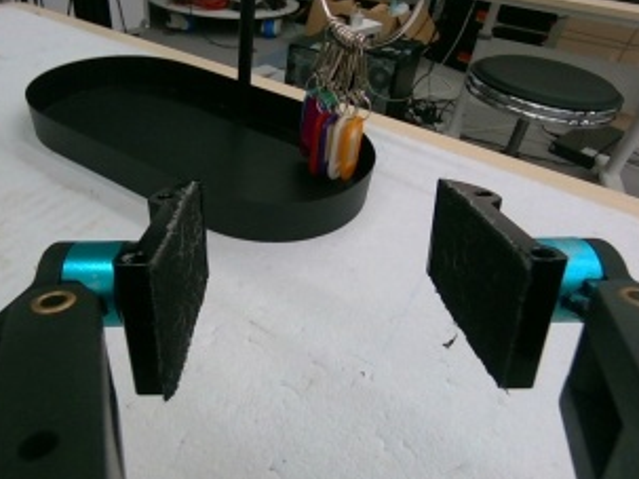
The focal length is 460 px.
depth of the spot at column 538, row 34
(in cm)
Approx. 187.4 cm.
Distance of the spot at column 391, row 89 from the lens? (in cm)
Approx. 170.1 cm.
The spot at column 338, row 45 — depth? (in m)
Approx. 0.291 m.
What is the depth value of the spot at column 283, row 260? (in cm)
Approx. 27.5 cm.
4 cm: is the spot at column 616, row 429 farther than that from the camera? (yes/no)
Yes.
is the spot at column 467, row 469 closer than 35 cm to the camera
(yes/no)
Yes.
